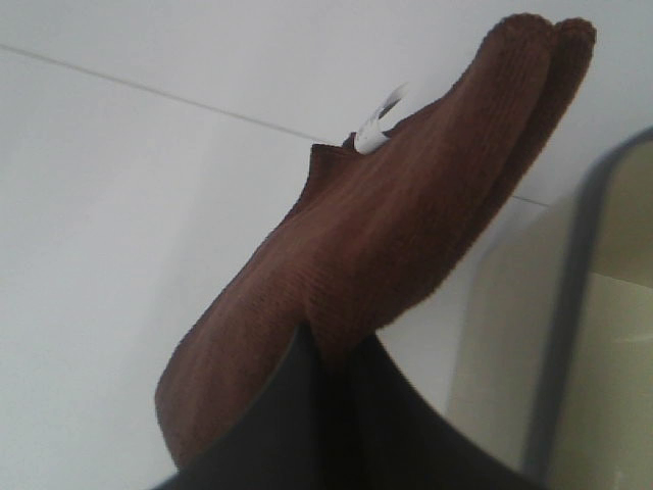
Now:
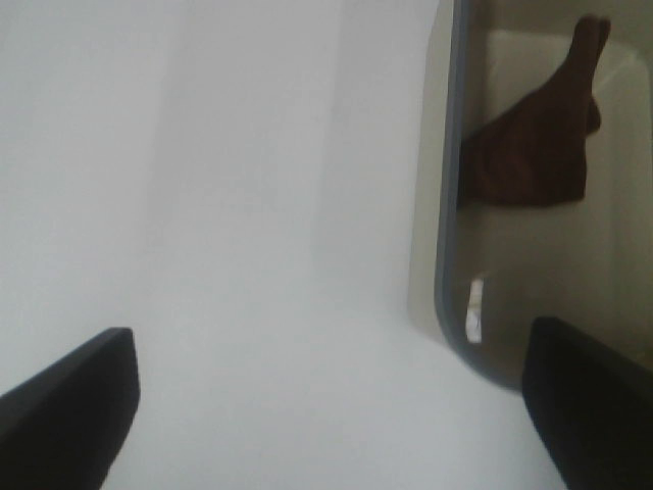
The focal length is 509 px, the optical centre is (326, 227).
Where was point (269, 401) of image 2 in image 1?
out of view
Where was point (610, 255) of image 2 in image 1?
out of view
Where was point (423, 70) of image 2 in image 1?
[469, 310]
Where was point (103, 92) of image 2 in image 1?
[97, 279]
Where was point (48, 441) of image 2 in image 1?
on the gripper
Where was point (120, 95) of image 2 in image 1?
[116, 286]
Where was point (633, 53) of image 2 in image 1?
out of view
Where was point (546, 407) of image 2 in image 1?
on the gripper
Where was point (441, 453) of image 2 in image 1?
out of view
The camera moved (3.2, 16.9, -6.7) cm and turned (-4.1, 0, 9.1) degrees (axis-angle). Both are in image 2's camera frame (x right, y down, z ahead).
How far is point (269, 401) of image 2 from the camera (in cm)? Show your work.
In image 1: out of view, so can't triangulate
Depth by eye ≈ 43.5 cm
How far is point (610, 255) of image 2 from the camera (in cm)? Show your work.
In image 1: out of view, so can't triangulate
Depth by eye ≈ 46.2 cm
